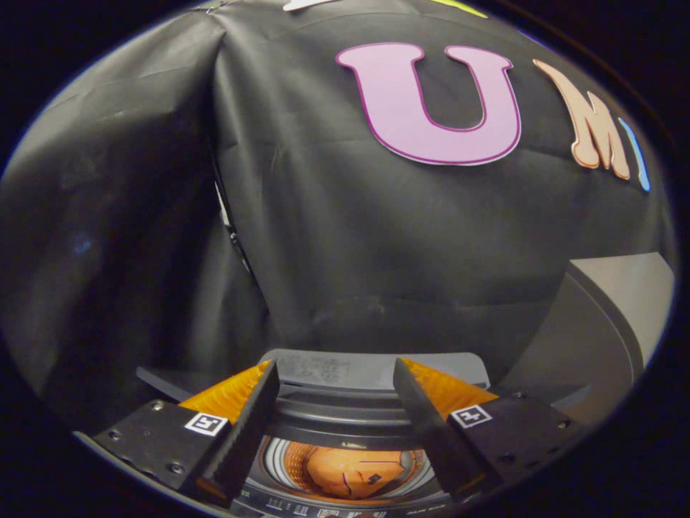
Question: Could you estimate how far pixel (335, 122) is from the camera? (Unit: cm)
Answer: That's 23.2 cm.

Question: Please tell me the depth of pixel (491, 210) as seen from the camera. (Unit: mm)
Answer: Depth: 245 mm.

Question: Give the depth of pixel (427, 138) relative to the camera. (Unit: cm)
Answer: Approximately 21.9 cm.

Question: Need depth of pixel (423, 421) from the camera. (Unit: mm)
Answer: It's about 74 mm away.

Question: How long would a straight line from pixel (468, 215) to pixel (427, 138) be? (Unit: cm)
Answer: 11.6 cm or so.

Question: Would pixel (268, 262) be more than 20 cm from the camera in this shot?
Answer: yep

